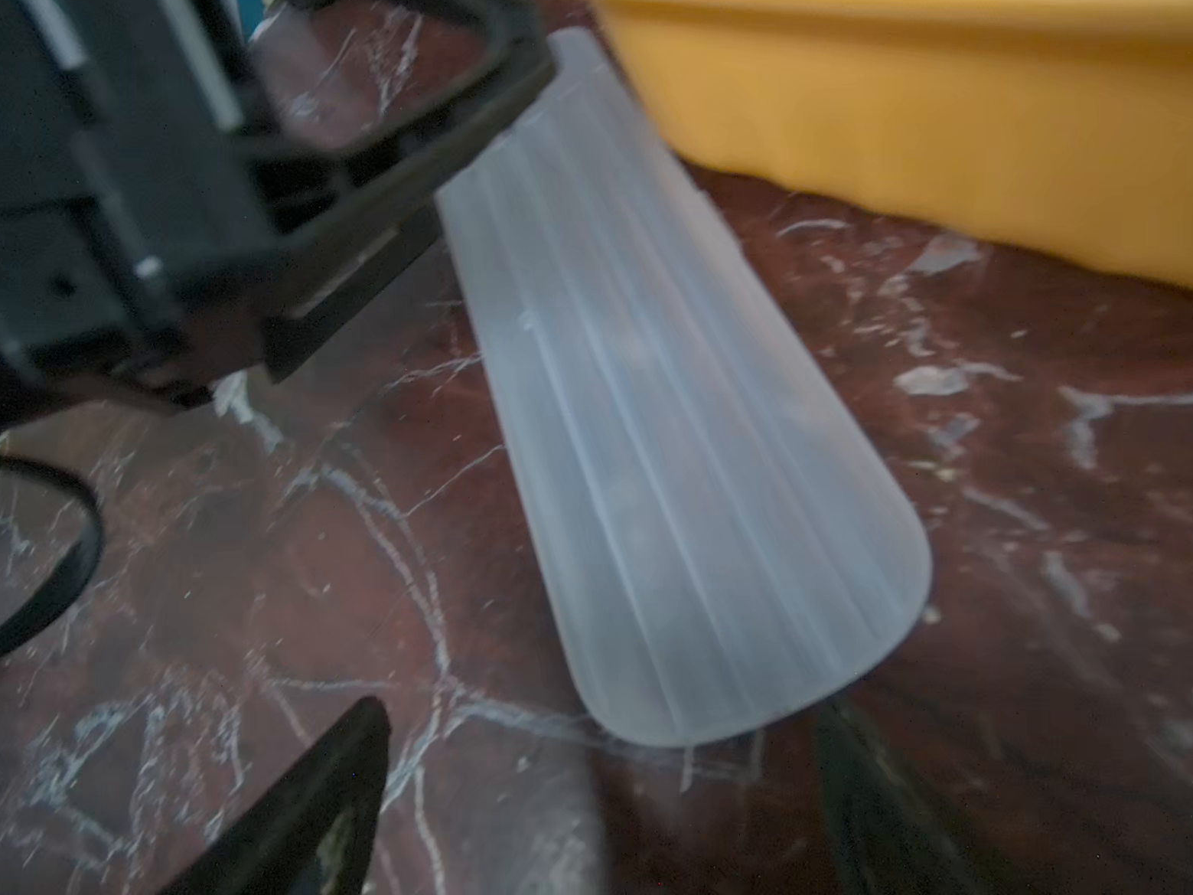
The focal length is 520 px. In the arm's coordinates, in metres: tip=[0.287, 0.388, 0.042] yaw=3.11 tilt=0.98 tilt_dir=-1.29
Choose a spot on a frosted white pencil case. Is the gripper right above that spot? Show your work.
Frosted white pencil case: at (653, 423)
Going straight down, the gripper lands at: (646, 719)
Error right in the image ~ 0.006 m
Error up in the image ~ 0.065 m
Image right, in the arm's axes = (cos(yaw), sin(yaw)) = (cos(3.11), sin(3.11)) = (-1.000, 0.032)
Image up, in the arm's axes = (-sin(yaw), cos(yaw)) = (-0.032, -1.000)
Move = error right * image right + error up * image up = 0.006 * (-1.000, 0.032) + 0.065 * (-0.032, -1.000) = (-0.008, -0.065) m
Target = tip + move = (0.287, 0.388) + (-0.008, -0.065) = (0.279, 0.323) m
Length of the move = sqrt((-0.008)**2 + (-0.065)**2) = 0.065 m
Lined up (within 0.02 m)? 0.065 >= 0.02, so no
